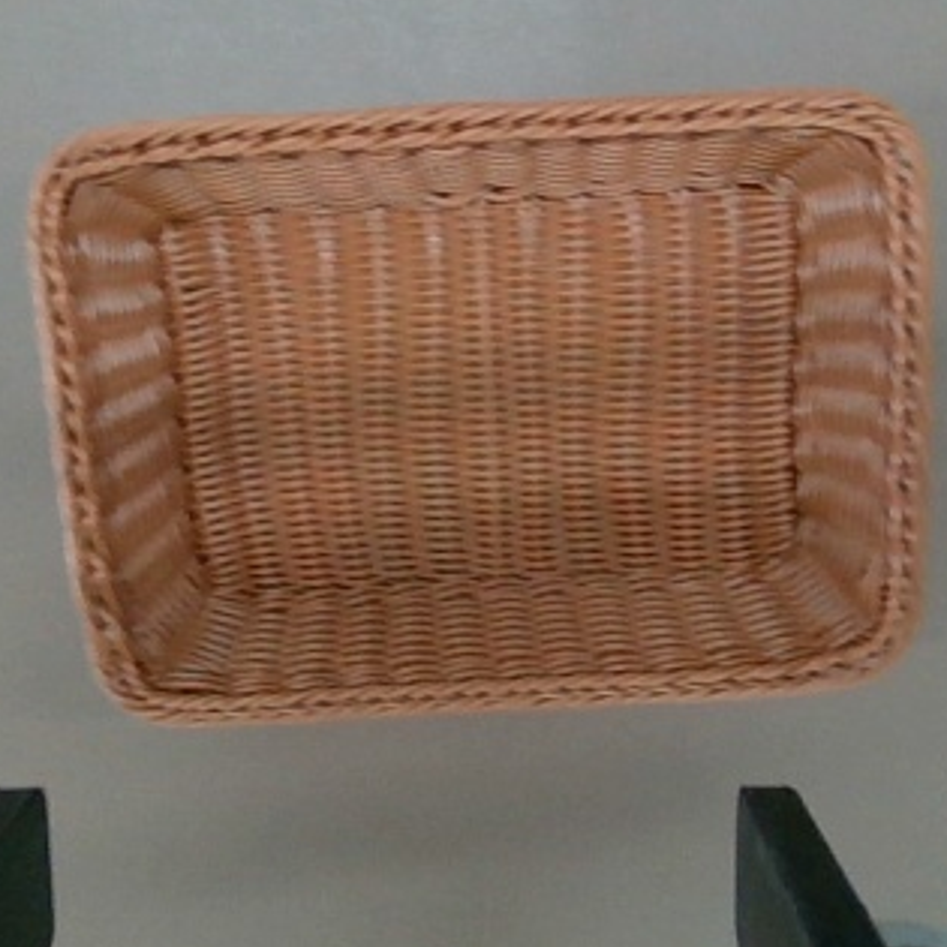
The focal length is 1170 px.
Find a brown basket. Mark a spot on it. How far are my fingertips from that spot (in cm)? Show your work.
Where the fingertips would meet: at (396, 814), depth ≈ 16.4 cm
Brown basket: at (464, 407), depth ≈ 51.4 cm
Forward = object depth - fingertip depth = 51.4 - 16.4 = 35.0 cm
Right of the fingertips ≈ 0.8 cm
Down from the fingertips ≈ -4.8 cm
Total distance = √(forward² + right² + down²) = √(35.0² + 0.8² + (-4.8)²) = 35.3 cm
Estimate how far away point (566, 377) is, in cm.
51.3
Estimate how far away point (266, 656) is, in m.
0.498
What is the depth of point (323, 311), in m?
0.502
